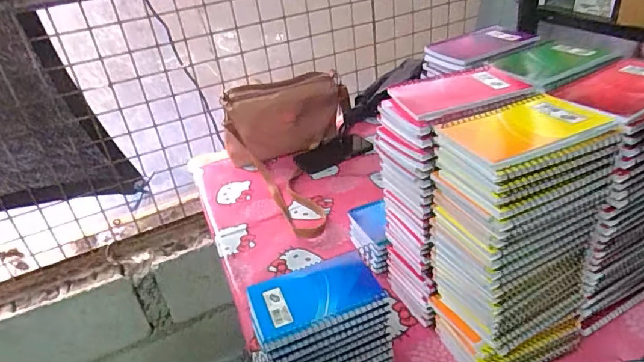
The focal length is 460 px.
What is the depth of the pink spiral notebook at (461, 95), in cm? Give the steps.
Opposite edges: (402, 108), (525, 82)
Physical size: about 13.9 cm
Size in the image = sqrt((525 - 402)^2 + (108 - 82)^2) = 126 px
Depth = focal length * physical size / size in the image = 460 * 13.9 / 126 = 50.7 cm
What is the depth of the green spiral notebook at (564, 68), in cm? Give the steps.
Opposite edges: (492, 64), (620, 56)
Physical size: about 15.3 cm
Size in the image = sqrt((620 - 492)^2 + (64 - 56)^2) = 128 px
Depth = focal length * physical size / size in the image = 460 * 15.3 / 128 = 55.0 cm
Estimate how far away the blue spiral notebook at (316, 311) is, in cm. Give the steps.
Opposite edges: (253, 324), (374, 276)
Physical size: about 13.7 cm
Size in the image = sqrt((374 - 253)^2 + (324 - 276)^2) = 130 px
Depth = focal length * physical size / size in the image = 460 * 13.7 / 130 = 48.5 cm
